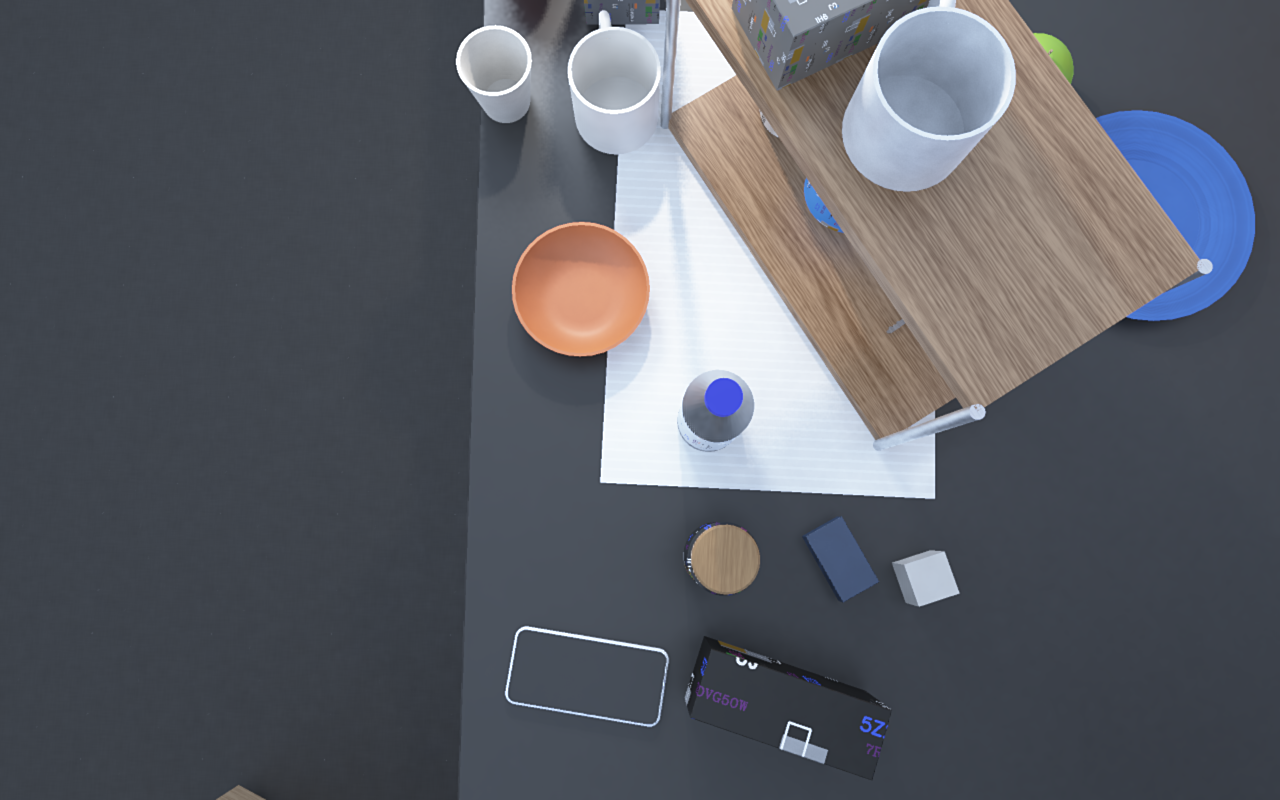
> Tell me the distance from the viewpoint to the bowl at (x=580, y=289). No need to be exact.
88cm
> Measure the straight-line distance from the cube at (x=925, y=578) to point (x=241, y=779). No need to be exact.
121cm
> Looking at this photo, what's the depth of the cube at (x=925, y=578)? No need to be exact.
80cm
